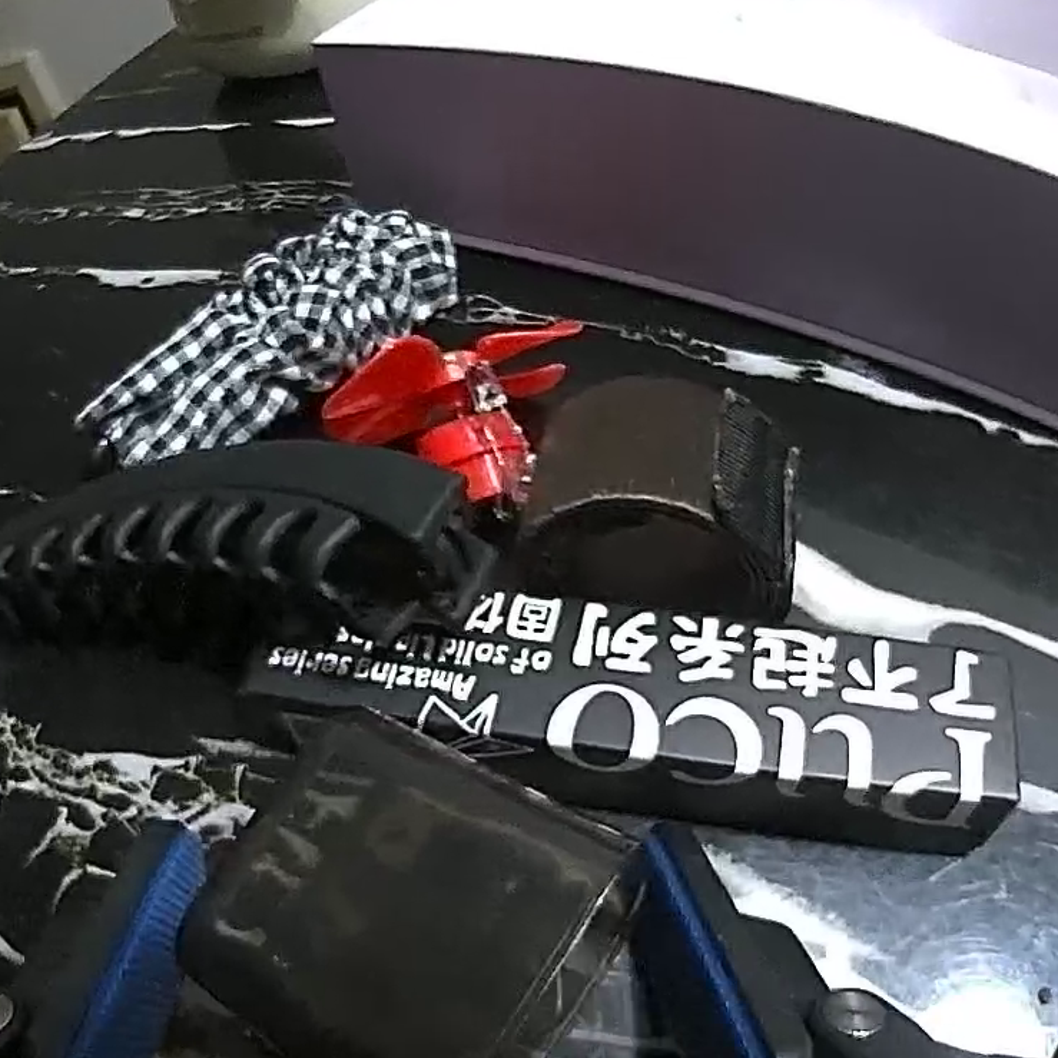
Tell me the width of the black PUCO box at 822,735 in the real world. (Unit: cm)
2.9 cm

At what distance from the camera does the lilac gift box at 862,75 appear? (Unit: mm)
239 mm

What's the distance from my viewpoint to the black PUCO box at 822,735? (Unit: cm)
11.1 cm

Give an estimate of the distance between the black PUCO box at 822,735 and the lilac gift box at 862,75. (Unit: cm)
26.0 cm

